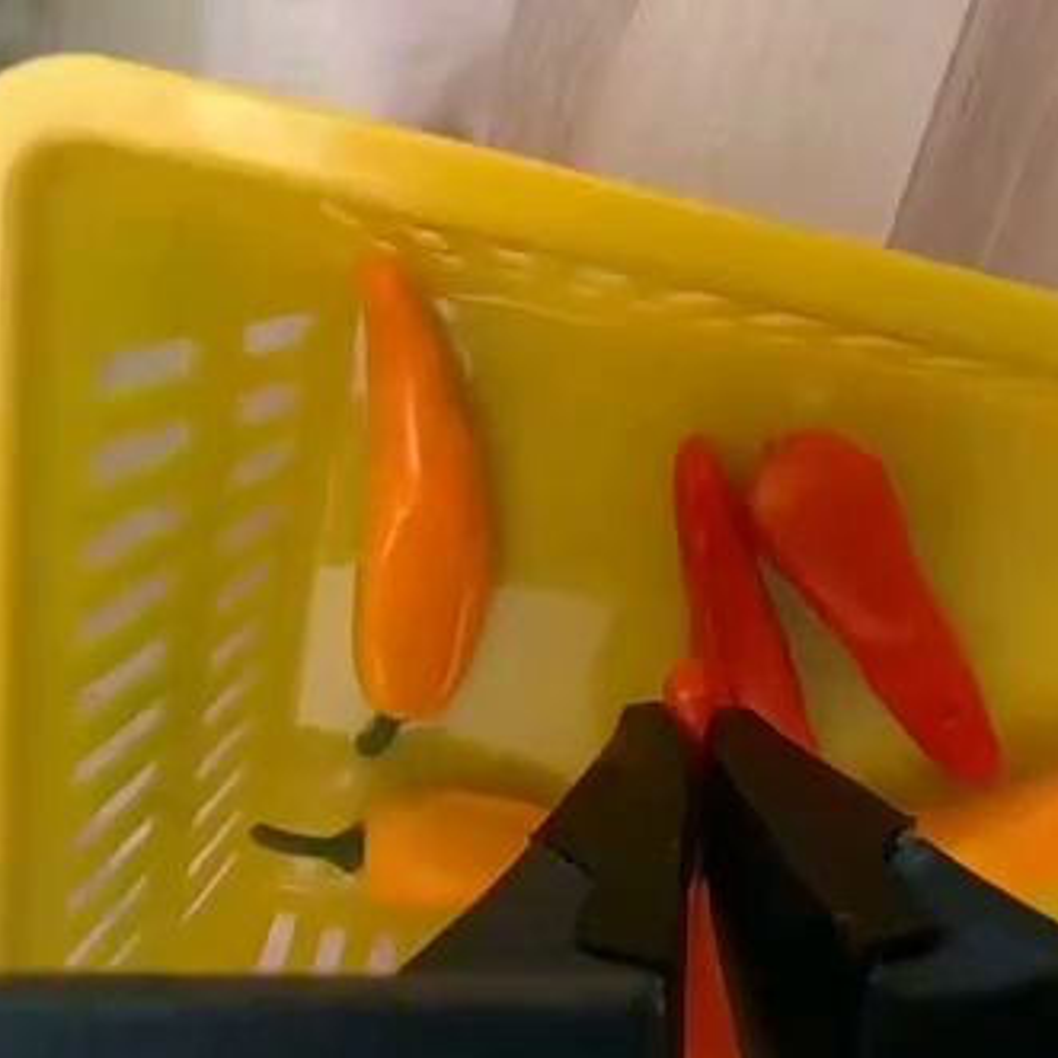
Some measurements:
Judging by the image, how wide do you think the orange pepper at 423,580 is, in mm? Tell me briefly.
Maybe 13 mm.

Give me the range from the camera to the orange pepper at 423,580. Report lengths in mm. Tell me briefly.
119 mm.

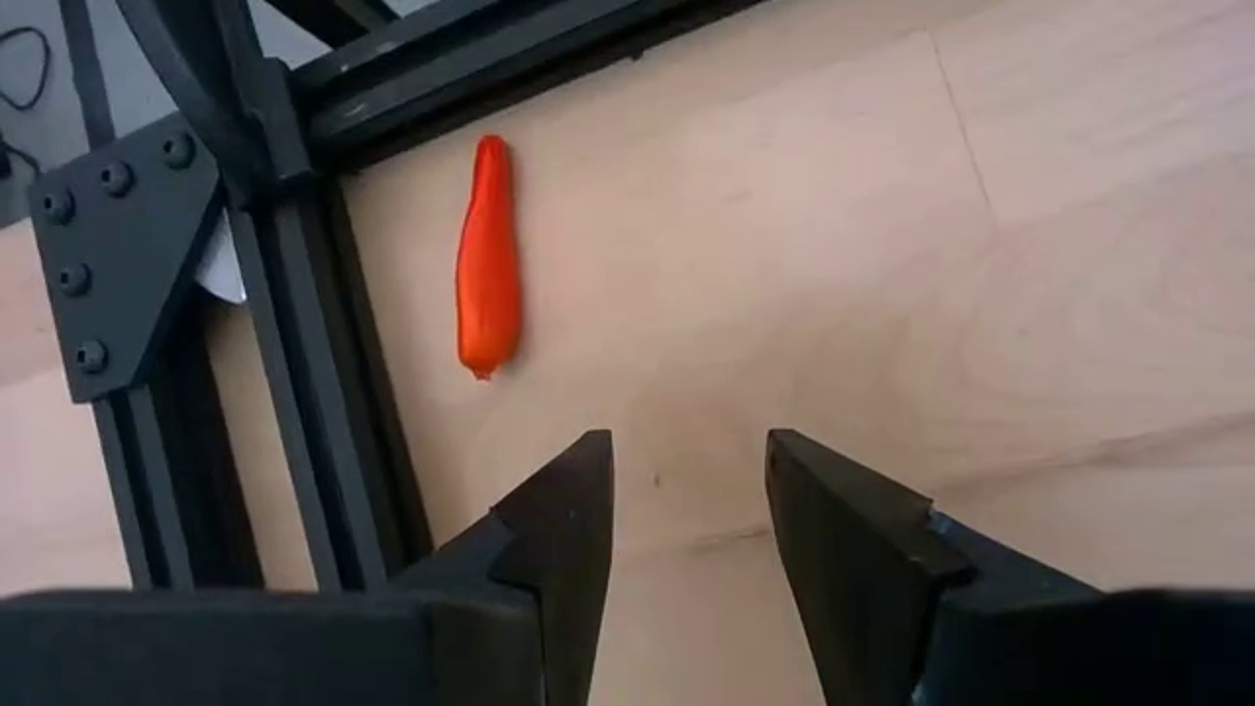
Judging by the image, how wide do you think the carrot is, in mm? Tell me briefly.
Maybe 13 mm.

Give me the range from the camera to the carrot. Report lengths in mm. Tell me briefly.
147 mm.

